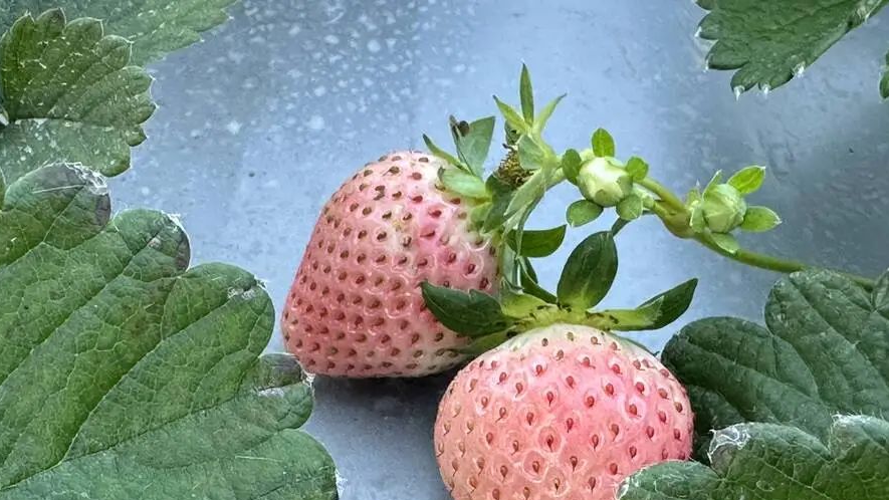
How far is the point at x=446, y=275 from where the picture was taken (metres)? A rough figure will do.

Looks like 0.27 m.

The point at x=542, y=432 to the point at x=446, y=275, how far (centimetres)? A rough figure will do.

Roughly 3 cm.

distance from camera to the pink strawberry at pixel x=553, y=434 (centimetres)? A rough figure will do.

The depth is 25 cm.

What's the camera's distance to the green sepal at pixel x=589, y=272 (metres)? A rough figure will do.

The depth is 0.26 m.

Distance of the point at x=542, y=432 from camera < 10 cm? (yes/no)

No.

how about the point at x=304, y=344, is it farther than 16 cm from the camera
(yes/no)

Yes.

